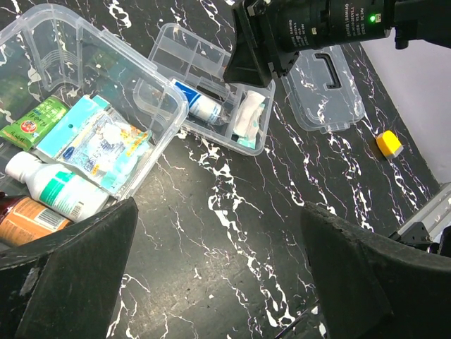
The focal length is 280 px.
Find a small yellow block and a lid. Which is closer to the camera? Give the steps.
Small yellow block: at (389, 144), depth: about 56.4 cm
Lid: at (21, 162), depth: about 28.0 cm
Depths: 28.0 < 56.4
Closer to the camera: lid
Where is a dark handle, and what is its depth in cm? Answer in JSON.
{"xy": [335, 84], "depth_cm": 57.2}
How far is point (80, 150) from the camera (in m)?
0.30
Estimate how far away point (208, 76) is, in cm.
45.0
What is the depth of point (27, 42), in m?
0.25
